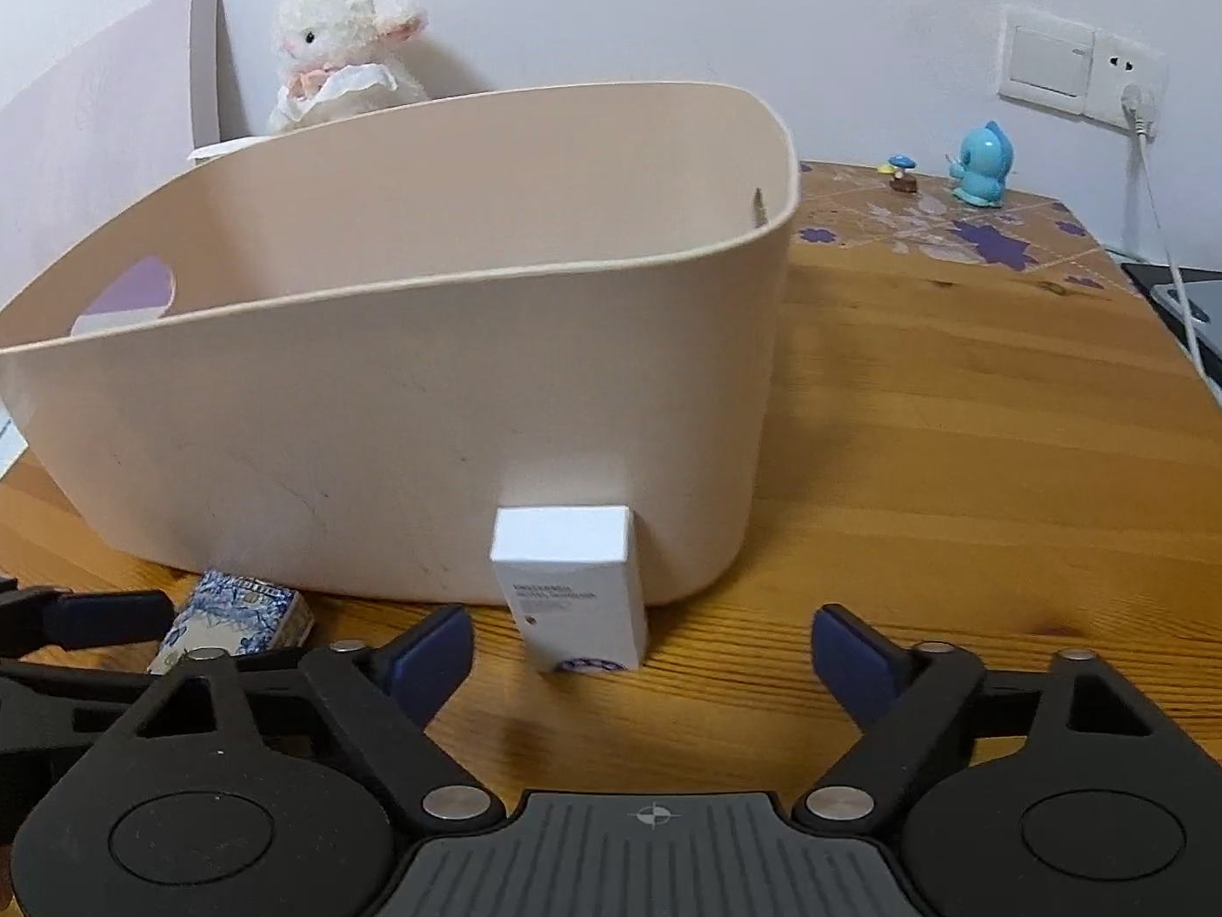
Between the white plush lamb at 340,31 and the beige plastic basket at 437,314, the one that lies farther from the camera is the white plush lamb.
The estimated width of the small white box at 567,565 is 3.2cm.
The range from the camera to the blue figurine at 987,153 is 43.1cm.
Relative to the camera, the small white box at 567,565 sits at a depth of 14.3cm.
